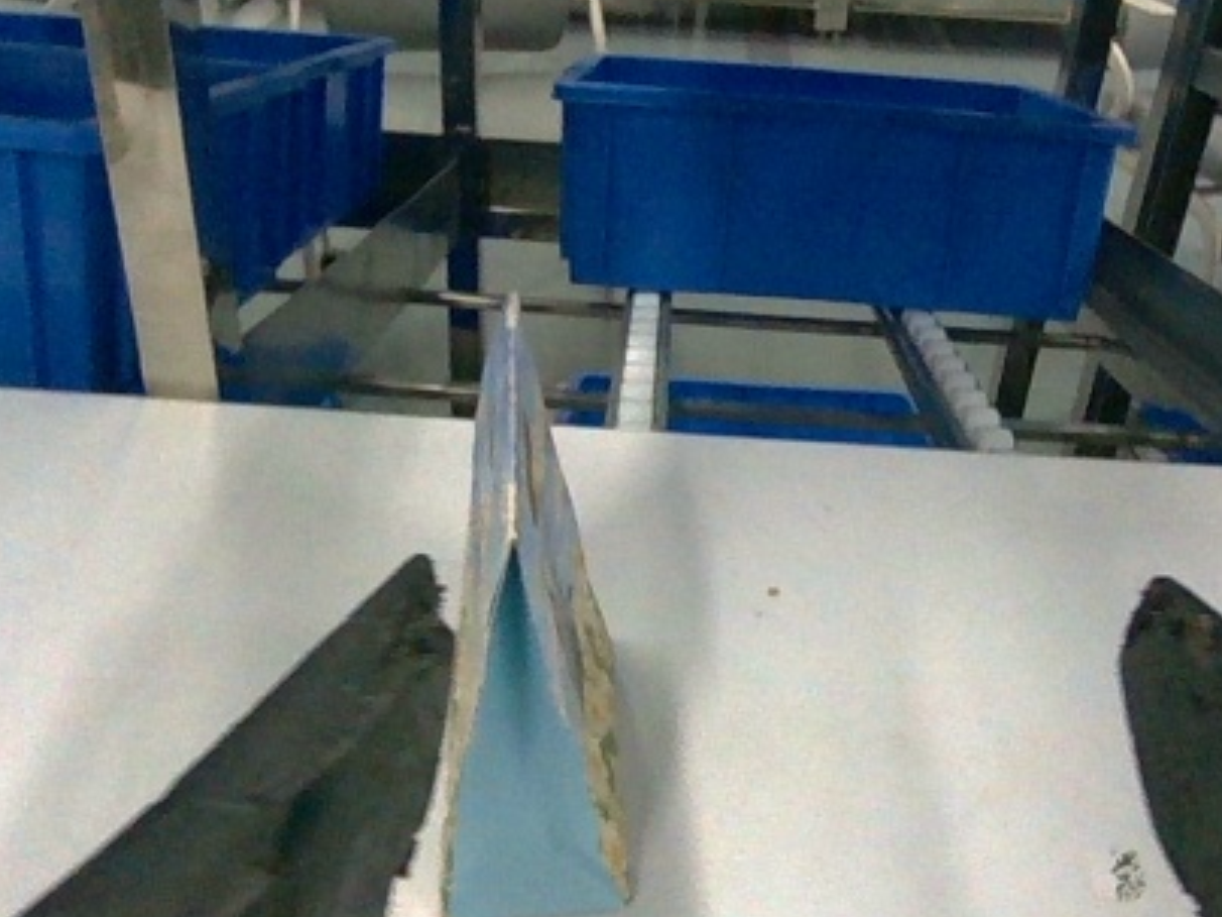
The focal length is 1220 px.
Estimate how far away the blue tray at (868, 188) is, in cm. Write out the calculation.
True span ≈ 43.5 cm
Endpoints: (564, 166), (1101, 206)
Apparent span = √((1101 − 564)² + (206 − 166)²) = 538 px
Distance = focal length × true span / apparent span = 1220 × 43.5 / 538 = 98.6 cm
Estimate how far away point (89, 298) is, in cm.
66.2
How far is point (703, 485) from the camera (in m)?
0.571
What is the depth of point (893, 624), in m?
0.498
